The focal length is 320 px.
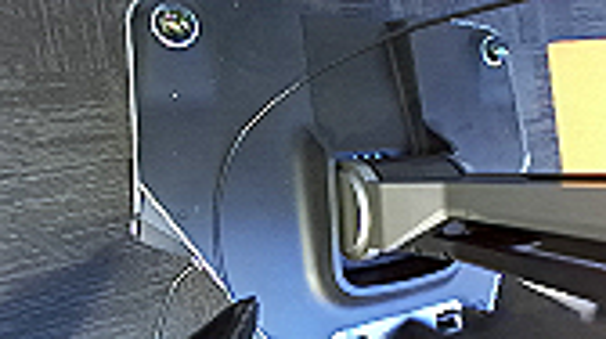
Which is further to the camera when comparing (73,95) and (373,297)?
(73,95)

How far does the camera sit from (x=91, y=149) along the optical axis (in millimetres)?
623

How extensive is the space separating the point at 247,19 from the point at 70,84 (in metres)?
0.399

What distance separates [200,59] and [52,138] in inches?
15.08

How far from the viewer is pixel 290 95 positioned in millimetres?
467

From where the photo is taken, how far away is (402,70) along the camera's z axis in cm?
56.9

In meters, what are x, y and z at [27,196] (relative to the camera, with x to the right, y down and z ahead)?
(-0.492, 0.033, 0.581)

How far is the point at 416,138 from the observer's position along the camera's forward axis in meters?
0.555

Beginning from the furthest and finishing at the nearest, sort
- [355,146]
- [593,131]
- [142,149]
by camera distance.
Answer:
[593,131] → [355,146] → [142,149]

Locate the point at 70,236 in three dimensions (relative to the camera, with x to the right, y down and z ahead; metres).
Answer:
(-0.429, 0.109, 0.603)

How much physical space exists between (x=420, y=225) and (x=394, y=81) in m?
0.331

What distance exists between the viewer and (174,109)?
407 millimetres

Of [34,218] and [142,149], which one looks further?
[34,218]

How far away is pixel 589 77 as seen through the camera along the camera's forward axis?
1201 millimetres

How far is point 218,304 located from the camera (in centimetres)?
71.1

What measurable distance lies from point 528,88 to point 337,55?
94.3cm

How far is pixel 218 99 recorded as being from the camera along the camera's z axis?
1.404ft

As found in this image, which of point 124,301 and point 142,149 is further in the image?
point 124,301

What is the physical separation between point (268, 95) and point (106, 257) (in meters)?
0.460

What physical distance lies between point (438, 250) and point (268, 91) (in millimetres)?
297

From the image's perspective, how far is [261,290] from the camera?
16.25 inches

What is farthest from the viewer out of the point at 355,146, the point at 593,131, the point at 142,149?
the point at 593,131

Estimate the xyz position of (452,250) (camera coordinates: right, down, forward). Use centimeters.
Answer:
(14.9, 7.0, 31.3)
